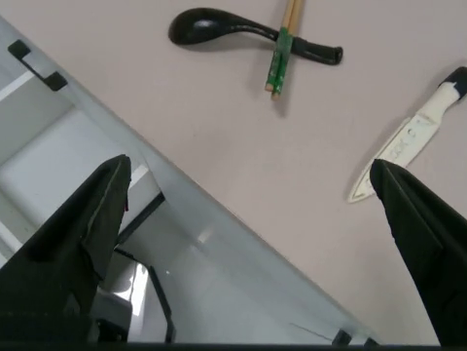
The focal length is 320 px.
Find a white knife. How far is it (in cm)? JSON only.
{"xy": [417, 130], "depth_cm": 27.9}
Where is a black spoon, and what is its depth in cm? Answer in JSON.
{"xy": [201, 24], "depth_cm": 29.7}
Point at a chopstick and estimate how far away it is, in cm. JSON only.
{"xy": [281, 40], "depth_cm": 29.4}
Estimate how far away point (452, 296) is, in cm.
8.1
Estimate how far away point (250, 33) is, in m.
0.329
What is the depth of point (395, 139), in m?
0.276
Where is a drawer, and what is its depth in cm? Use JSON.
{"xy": [11, 160], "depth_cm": 67.6}
